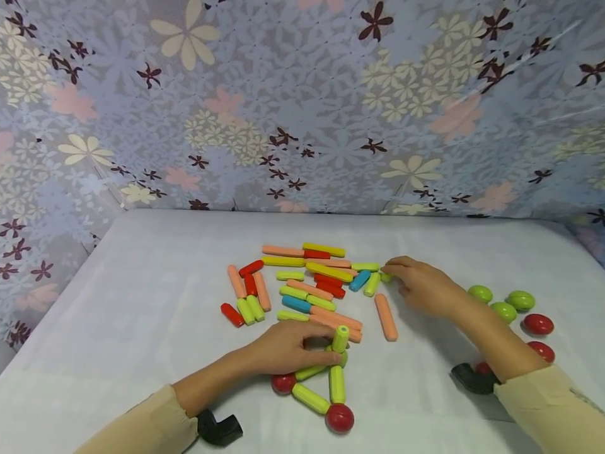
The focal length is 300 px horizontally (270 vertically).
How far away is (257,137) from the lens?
0.525 metres

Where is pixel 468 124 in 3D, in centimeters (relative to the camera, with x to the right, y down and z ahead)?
(24.9, -17.3, 49.7)

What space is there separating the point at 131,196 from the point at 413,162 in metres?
0.629

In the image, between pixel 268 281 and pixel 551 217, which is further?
pixel 551 217

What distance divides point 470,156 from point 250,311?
0.466 meters

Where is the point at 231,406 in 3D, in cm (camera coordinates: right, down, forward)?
(-9.6, 27.1, 40.7)

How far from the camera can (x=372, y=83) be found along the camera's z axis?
1.378 feet

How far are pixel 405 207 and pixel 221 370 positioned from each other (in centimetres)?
51.2

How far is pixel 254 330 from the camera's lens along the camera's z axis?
50.3 cm

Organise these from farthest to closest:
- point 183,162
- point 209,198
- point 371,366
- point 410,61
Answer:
point 209,198
point 183,162
point 371,366
point 410,61

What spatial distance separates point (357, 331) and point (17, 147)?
0.624 meters

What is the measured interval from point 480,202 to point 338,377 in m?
0.464

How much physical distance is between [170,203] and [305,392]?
1.826 feet

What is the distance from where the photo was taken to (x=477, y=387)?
42.2cm

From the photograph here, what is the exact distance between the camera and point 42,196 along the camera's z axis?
1.578ft

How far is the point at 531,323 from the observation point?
51.7cm

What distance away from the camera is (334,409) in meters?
0.401

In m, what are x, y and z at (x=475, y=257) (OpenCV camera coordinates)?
(0.336, 0.065, 0.646)

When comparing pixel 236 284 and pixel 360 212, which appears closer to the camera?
pixel 236 284

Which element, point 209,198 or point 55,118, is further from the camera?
point 209,198

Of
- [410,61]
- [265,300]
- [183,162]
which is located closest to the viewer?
[410,61]

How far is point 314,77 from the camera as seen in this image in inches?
16.12

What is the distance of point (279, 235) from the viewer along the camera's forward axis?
693mm
